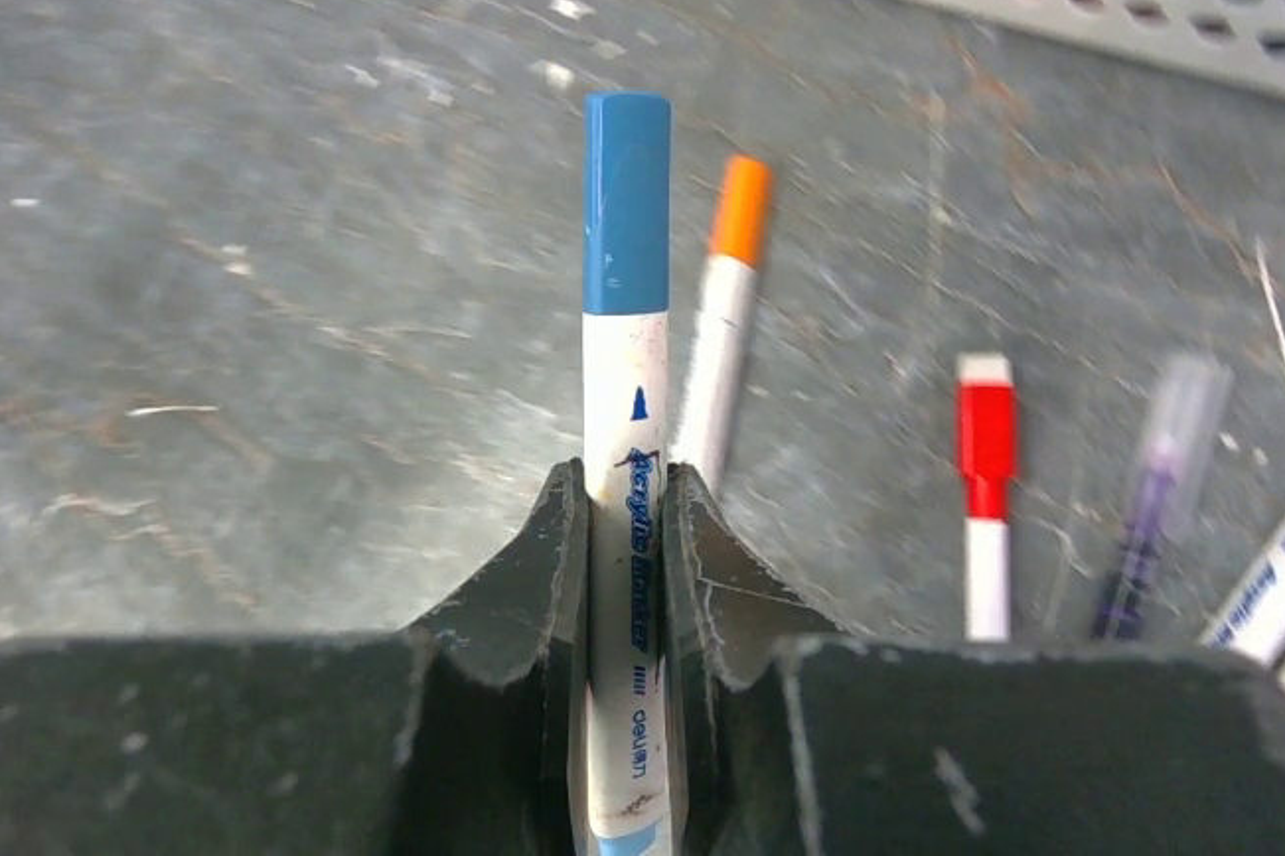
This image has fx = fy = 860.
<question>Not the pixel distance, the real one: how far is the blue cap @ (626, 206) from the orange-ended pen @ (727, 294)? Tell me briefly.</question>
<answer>Estimated: 11.9 centimetres.</answer>
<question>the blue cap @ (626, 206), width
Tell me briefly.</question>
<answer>Something like 1.2 centimetres.</answer>
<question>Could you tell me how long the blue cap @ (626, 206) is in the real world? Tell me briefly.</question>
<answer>It's 3.0 centimetres long.</answer>
